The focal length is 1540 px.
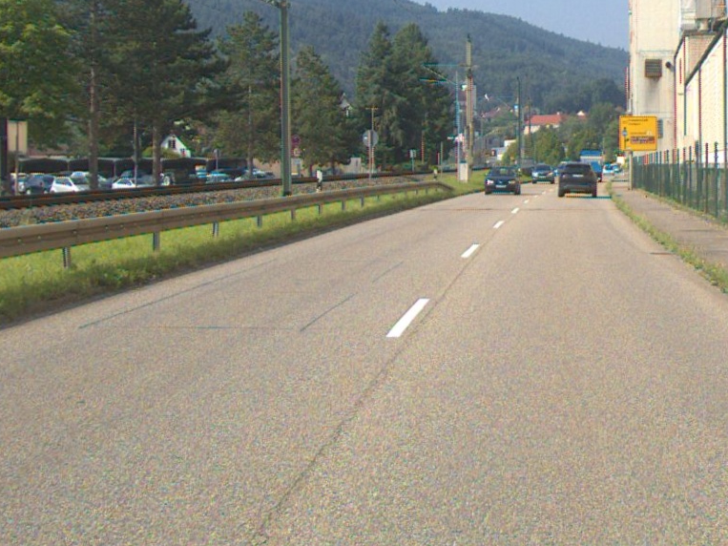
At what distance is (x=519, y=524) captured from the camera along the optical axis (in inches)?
267

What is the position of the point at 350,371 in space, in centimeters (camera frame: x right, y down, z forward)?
(-9, 71, 1185)

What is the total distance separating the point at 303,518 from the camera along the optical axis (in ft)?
22.8

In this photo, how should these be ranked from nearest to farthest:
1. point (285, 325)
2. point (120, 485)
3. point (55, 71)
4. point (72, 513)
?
point (72, 513), point (120, 485), point (285, 325), point (55, 71)

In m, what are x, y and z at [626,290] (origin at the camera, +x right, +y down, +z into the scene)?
(3.33, 0.22, 19.42)

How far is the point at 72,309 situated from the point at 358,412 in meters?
7.69

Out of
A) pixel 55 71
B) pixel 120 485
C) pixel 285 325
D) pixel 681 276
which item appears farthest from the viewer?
pixel 55 71

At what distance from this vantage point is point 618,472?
312 inches

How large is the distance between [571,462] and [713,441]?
3.66 feet

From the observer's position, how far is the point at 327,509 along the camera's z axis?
7.16m

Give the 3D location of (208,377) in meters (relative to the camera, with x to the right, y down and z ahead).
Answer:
(-1.13, 0.73, 11.67)

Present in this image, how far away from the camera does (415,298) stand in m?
18.4

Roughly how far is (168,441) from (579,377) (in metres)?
3.63

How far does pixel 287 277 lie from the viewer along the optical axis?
21658mm

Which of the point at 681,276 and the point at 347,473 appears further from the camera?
the point at 681,276

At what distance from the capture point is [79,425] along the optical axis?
9531mm

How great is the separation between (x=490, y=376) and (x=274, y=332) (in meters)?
3.56

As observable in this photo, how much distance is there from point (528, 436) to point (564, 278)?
12867 millimetres

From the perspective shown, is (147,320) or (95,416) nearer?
(95,416)

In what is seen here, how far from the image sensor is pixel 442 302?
58.3ft

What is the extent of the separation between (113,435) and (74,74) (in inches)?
2860

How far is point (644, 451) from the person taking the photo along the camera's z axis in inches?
335

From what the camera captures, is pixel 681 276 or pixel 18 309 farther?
pixel 681 276
